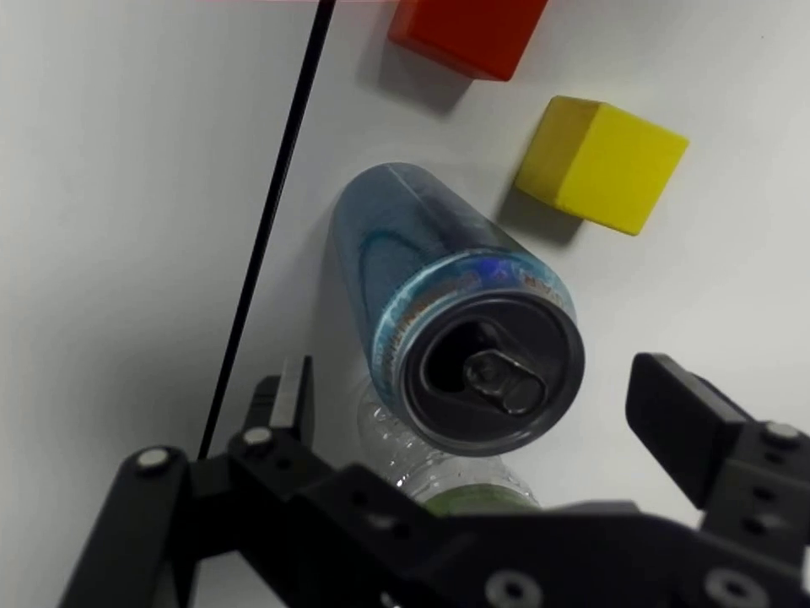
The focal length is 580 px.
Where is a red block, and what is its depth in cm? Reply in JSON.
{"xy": [472, 35], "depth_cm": 23.7}
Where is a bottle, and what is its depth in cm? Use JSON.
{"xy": [456, 484], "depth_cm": 24.1}
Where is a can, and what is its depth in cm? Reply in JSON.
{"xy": [460, 302], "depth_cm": 15.4}
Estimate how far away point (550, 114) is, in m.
0.29
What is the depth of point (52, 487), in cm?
35.8
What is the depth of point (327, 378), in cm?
35.0
